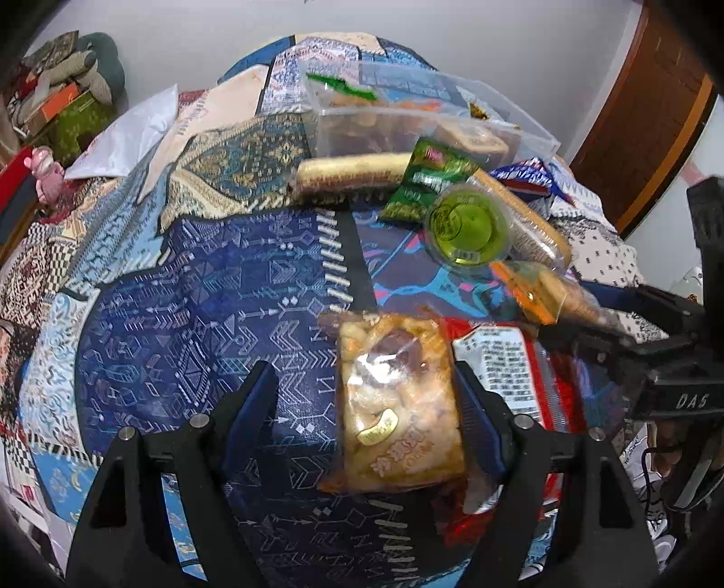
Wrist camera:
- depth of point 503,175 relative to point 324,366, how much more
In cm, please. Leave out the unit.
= 8.9
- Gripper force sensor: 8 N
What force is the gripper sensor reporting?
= 8 N
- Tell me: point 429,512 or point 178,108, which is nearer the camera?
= point 429,512
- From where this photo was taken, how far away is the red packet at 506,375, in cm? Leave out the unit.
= 10.8
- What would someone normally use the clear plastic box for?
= It is normally used for storing and carrying things.
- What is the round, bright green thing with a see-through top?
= It is a small round container with a clear lid and something green inside.
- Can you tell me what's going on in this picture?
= A robot gripper is positioned over a bed with a patterned cover, where packaged snacks and a clear plastic box are laid out.
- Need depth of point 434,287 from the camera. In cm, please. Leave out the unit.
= 16.3
